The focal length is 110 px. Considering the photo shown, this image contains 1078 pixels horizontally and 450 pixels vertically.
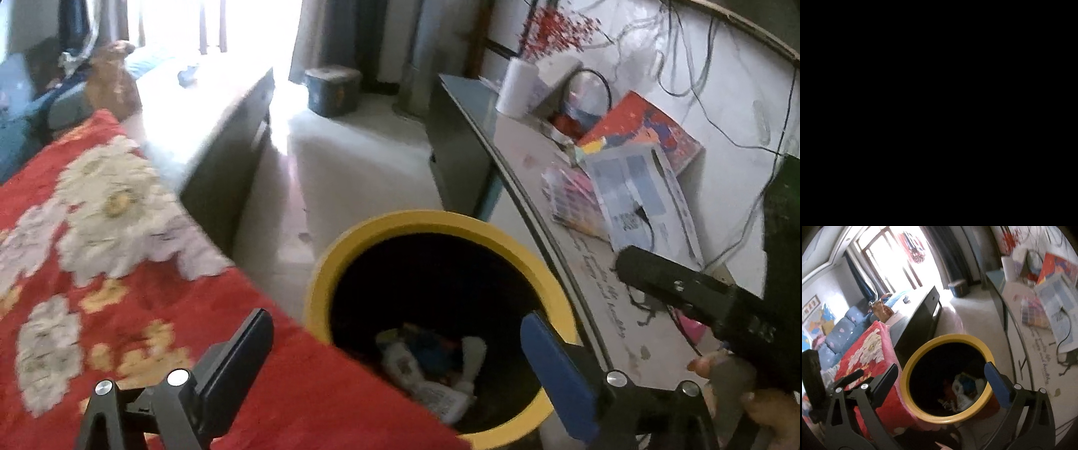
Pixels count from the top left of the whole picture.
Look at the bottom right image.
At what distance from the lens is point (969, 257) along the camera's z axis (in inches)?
56.70

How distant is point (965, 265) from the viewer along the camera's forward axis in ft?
5.09

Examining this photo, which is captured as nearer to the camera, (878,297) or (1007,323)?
(1007,323)

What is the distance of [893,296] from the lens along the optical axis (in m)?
2.00

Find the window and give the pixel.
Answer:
[899,263]

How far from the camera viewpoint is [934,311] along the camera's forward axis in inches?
53.22

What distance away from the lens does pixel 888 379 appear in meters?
0.08

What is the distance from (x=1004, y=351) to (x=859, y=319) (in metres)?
3.21

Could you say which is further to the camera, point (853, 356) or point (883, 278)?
point (883, 278)

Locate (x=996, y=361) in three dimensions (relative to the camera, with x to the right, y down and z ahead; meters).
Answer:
(0.431, 0.197, 0.710)

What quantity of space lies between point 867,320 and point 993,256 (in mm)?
2700

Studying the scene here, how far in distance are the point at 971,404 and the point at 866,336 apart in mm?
710

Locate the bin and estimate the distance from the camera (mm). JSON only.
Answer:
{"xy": [947, 381], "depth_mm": 452}

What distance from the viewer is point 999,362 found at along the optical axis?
694 mm

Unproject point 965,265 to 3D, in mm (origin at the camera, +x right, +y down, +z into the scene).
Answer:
(445, -1242, 1551)

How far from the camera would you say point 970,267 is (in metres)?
1.58

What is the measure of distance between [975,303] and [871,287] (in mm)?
2507

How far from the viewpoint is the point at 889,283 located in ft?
7.73
